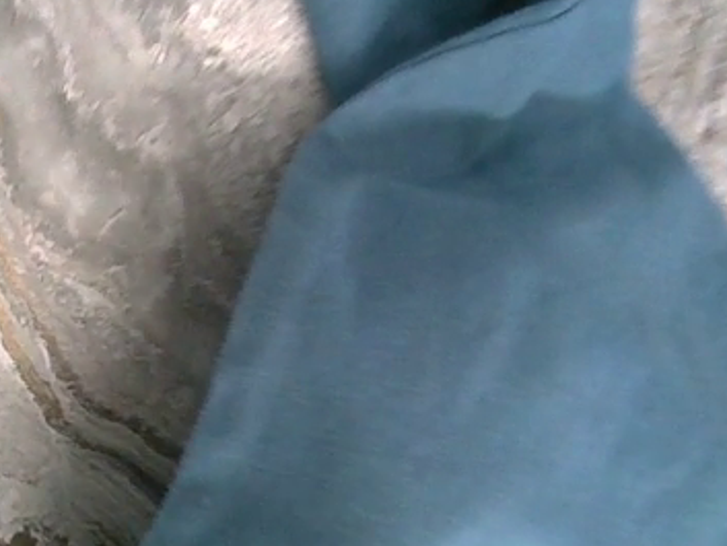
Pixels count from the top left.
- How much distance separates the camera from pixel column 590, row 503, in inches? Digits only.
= 5.9
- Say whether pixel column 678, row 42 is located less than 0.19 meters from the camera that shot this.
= nope
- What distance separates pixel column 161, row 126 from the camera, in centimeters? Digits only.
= 15.0
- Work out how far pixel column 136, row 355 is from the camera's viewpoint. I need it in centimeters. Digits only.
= 15.5
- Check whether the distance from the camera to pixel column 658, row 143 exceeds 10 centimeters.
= yep
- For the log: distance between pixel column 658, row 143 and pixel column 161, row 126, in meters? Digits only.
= 0.129
